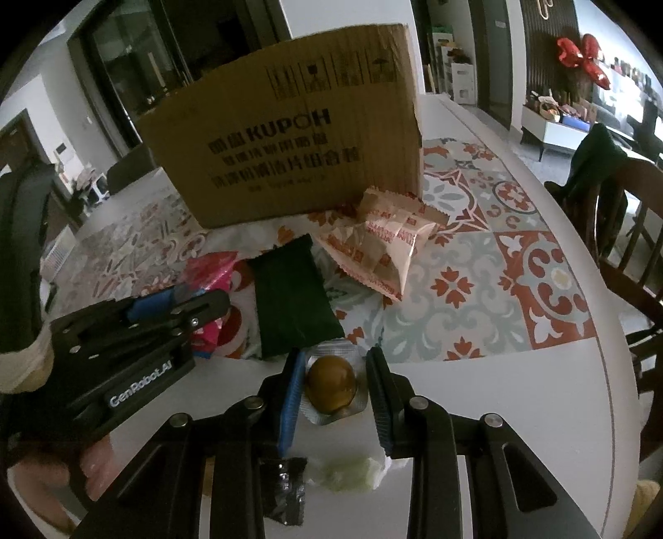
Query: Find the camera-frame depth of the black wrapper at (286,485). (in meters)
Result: around 0.095 meters
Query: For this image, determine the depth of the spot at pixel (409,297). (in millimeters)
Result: around 154 millimeters
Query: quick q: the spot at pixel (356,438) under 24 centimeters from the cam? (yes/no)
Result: yes
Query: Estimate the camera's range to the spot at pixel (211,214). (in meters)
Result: around 0.233 meters
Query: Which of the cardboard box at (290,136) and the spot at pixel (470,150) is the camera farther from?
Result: the spot at pixel (470,150)
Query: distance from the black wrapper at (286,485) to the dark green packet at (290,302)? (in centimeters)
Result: around 10.8 centimeters
